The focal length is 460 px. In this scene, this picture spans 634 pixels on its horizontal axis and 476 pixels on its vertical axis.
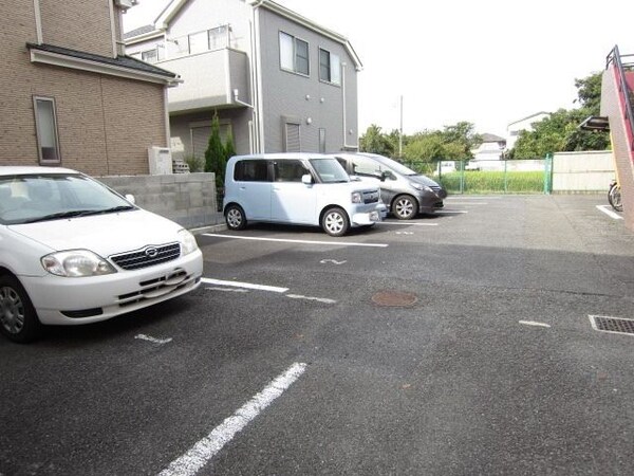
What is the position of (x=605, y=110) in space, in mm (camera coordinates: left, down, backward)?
(-7689, -3388, -12242)

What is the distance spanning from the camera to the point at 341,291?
18.4 ft

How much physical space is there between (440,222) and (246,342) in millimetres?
8237

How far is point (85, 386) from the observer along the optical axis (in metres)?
3.40

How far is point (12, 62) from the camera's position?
9.84 m

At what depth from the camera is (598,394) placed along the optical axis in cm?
312

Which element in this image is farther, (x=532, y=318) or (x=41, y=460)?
(x=532, y=318)

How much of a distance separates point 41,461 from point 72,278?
1.76 metres

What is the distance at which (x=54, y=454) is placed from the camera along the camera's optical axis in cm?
261

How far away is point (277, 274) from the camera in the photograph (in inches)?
254

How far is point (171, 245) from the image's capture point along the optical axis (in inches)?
185

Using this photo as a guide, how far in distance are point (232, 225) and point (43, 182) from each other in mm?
5830

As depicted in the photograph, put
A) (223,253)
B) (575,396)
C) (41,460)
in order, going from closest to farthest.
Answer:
(41,460), (575,396), (223,253)

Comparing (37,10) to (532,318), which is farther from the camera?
(37,10)

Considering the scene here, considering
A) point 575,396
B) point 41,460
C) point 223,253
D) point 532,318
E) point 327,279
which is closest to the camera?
point 41,460

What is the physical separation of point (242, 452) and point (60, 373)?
1.89 meters

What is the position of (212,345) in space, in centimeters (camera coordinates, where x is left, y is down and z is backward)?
(92, 95, -409)

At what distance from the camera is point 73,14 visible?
11.5 meters

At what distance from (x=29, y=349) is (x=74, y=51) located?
9564 millimetres

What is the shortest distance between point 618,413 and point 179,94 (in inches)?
655

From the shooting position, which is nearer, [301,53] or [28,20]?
[28,20]

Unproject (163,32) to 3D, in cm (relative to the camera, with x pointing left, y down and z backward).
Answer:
(624, -835, -1869)

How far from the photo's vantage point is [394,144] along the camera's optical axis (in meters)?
56.4
